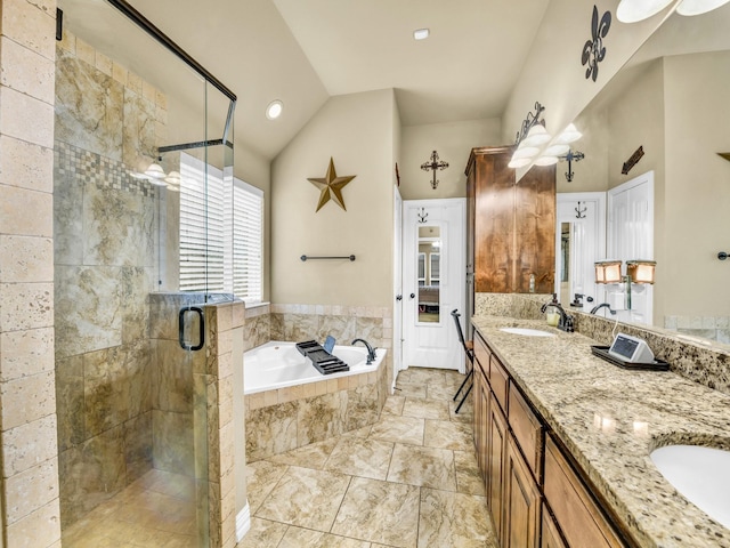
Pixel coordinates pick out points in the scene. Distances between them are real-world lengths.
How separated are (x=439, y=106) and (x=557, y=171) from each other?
5.62 ft

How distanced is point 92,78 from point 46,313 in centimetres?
129

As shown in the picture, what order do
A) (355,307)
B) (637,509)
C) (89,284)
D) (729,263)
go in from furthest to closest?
(355,307) → (89,284) → (729,263) → (637,509)

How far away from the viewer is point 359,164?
10.1 ft

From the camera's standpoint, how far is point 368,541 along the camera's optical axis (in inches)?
57.0

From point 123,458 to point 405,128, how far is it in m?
4.10

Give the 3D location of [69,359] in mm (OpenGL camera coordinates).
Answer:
(-1344, -386, -1337)

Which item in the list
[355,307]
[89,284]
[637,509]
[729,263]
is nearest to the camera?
[637,509]

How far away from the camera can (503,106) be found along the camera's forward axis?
3.36 meters

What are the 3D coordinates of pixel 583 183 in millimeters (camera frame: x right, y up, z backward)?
(1334, 554, -1798)

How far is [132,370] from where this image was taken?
5.44 ft

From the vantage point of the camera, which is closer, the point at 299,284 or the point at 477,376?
the point at 477,376

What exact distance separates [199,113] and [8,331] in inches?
55.9

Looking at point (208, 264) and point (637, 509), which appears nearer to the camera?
point (637, 509)

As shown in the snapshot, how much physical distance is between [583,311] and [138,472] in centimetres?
276

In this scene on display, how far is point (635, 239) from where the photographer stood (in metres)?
1.21

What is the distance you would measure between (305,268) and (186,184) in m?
1.57

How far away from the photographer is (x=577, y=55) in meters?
1.66

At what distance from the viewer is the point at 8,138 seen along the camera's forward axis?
2.59 feet

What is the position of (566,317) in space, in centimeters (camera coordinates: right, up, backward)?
(134, -29, -196)

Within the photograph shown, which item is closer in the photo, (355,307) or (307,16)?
(307,16)

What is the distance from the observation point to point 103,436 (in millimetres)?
1504

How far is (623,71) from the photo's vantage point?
4.05ft
